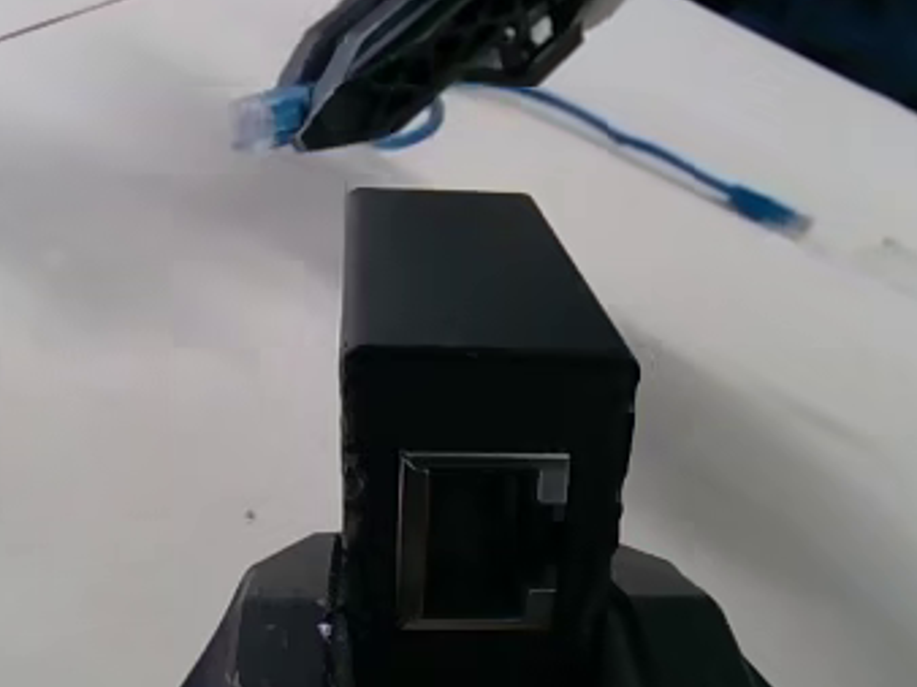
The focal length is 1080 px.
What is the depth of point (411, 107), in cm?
28.7
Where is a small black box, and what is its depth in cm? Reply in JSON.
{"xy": [489, 376], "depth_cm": 7.3}
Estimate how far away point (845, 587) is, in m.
0.310
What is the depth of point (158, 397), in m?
0.265
